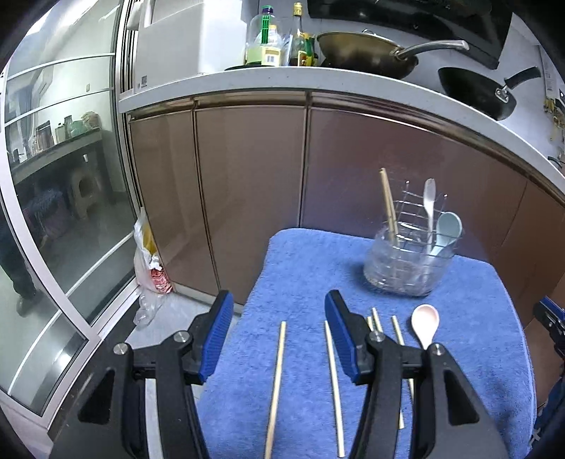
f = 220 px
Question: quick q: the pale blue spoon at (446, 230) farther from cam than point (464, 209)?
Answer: no

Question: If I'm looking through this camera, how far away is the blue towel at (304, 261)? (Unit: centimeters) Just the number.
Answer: 39.3

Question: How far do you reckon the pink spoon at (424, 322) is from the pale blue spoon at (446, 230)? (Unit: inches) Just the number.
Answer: 5.8

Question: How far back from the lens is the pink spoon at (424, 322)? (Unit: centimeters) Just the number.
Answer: 25.8

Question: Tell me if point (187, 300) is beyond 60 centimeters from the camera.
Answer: yes

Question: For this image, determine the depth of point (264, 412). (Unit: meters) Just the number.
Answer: 0.182

